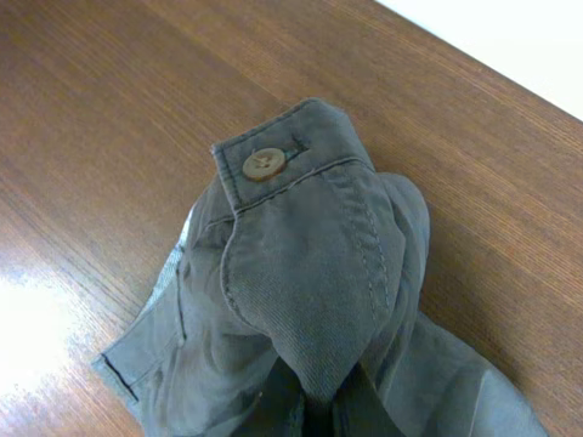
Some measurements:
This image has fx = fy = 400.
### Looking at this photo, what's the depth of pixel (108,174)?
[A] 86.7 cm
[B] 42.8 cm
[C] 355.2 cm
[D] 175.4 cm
B

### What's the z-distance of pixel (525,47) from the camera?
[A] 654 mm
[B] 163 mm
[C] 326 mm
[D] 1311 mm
C

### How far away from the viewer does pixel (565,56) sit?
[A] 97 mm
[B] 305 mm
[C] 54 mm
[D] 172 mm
B

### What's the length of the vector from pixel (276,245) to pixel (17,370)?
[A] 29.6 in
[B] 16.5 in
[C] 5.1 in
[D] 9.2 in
B

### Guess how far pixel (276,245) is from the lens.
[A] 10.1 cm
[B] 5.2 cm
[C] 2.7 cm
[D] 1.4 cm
A

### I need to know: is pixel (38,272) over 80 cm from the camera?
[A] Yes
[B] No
B

